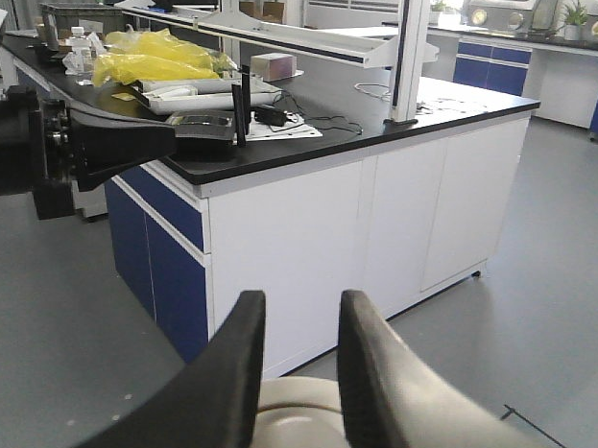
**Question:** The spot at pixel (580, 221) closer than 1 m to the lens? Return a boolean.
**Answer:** False

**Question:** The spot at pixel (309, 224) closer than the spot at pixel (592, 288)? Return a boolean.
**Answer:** True

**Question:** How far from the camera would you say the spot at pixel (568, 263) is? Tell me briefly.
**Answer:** Roughly 2.09 m.

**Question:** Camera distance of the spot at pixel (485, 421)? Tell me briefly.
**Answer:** 0.07 m or so.

